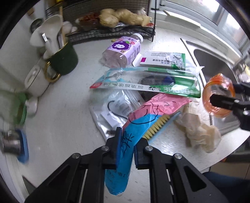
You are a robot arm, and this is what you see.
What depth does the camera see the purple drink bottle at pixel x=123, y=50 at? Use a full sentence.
Looking through the camera, the purple drink bottle at pixel x=123, y=50 is about 8.2 inches away.
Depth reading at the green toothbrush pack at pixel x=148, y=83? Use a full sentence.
The green toothbrush pack at pixel x=148, y=83 lies at roughly 7.4 inches from the camera.
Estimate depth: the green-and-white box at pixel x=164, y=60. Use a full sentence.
The green-and-white box at pixel x=164, y=60 lies at roughly 8.3 inches from the camera.
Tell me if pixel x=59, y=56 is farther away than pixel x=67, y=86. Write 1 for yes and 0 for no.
0
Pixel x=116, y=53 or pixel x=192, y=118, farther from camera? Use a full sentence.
Between pixel x=116, y=53 and pixel x=192, y=118, the one lying at greater depth is pixel x=116, y=53.
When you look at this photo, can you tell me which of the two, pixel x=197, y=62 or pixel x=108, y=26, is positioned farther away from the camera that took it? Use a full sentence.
In this photo, of pixel x=197, y=62 and pixel x=108, y=26, the more distant one is pixel x=197, y=62.
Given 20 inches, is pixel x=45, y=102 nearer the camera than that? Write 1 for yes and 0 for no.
1
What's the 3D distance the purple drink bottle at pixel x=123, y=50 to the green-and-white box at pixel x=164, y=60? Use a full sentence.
The actual distance between the purple drink bottle at pixel x=123, y=50 and the green-and-white box at pixel x=164, y=60 is close to 4.2 inches.
